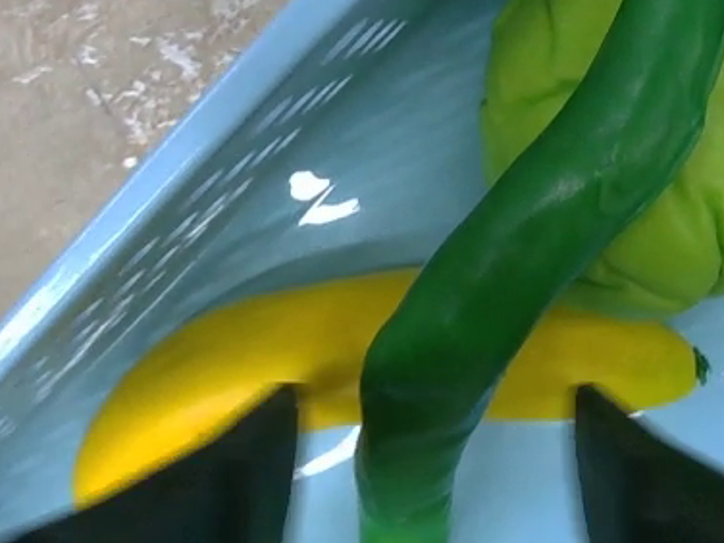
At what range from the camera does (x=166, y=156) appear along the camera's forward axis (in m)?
0.096

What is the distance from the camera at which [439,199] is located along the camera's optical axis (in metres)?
0.172

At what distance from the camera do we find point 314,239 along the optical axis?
181 mm

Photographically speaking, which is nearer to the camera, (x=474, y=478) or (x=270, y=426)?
(x=270, y=426)

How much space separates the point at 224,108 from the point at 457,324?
0.043 m

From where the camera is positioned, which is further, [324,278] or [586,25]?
[324,278]

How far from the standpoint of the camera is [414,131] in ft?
0.552

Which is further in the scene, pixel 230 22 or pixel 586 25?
pixel 230 22

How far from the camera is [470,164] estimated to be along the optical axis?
0.551ft

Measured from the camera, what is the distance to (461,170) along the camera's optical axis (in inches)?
6.64

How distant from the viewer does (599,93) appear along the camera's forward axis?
0.095m

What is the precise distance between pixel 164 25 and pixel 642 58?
117 millimetres

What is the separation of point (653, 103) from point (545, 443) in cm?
12.2

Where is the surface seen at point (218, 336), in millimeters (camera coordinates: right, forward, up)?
(-30, 165, -14)

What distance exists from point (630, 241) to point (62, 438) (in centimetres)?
16.4

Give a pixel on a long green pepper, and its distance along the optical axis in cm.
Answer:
[584, 176], 9.6 cm

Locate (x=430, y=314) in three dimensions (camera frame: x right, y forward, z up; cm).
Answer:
(1.0, 11.1, -0.6)

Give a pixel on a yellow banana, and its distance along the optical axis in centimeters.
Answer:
(201, 378), 16.2 centimeters

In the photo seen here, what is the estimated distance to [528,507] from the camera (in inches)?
7.90
